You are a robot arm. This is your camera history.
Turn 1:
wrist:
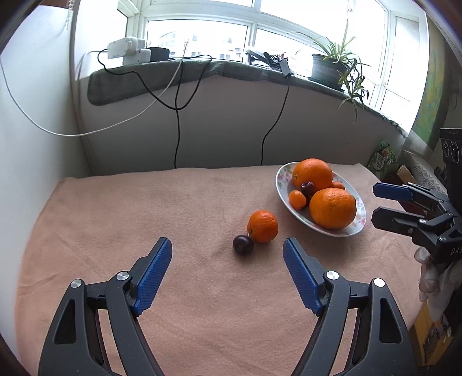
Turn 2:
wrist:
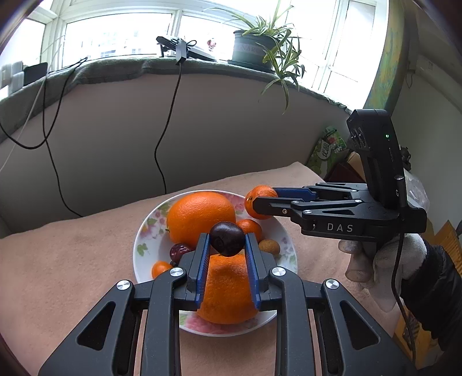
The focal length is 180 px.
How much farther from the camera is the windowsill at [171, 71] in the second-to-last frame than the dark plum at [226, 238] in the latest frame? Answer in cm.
19 cm

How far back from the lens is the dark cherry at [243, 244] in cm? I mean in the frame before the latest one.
20 cm

